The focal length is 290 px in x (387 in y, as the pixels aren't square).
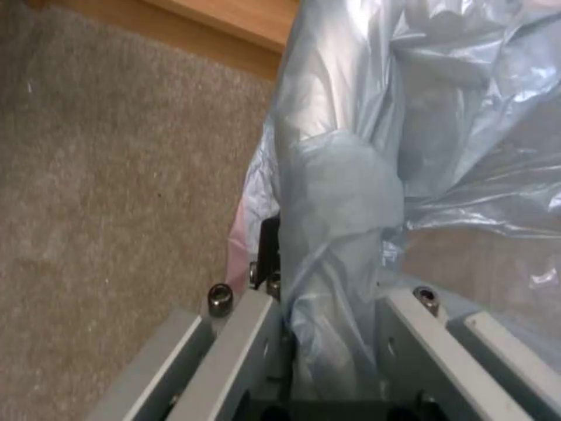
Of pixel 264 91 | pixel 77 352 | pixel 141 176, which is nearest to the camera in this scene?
pixel 77 352

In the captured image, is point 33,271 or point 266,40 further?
point 266,40

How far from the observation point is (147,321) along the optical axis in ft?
1.07

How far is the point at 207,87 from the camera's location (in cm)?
42.3

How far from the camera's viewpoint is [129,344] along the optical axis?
0.32 m

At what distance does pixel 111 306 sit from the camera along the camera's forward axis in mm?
321

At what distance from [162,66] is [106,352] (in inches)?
11.44

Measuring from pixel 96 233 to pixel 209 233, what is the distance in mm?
131

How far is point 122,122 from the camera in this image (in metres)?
0.38

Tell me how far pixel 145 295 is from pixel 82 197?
11.9 cm

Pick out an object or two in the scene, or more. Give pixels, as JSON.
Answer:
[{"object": "garbage bag", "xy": [374, 147]}]

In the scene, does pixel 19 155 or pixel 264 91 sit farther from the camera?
pixel 264 91

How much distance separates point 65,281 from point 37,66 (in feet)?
0.70

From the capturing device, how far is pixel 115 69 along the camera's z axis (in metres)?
0.39

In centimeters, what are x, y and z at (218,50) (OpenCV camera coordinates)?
(-9.1, -17.5, 41.4)

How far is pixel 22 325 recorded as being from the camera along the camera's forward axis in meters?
0.29

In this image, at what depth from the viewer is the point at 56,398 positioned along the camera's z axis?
0.29 meters

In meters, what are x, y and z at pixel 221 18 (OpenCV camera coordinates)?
(-0.077, -0.187, 0.368)
